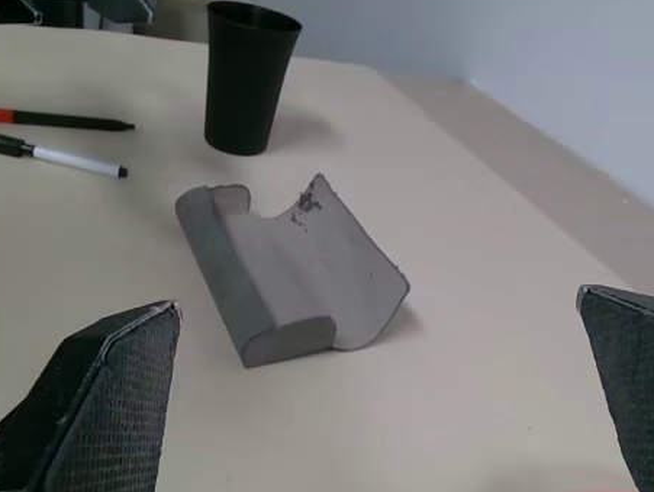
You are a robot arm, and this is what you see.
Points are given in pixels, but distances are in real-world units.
<question>How much distance lies between the spot at pixel (276, 289) and the spot at pixel (437, 84), point to point? A rough figure will do.</question>
<answer>24 in</answer>
<question>How much distance lies between the spot at pixel (295, 206) and the spot at pixel (192, 240), point to point? A rough figure will do.</question>
<answer>4 in</answer>
<question>How much distance lies between the spot at pixel (332, 314) and the spot at pixel (334, 288), point to point? A rough figure will do.</question>
<answer>1 in</answer>
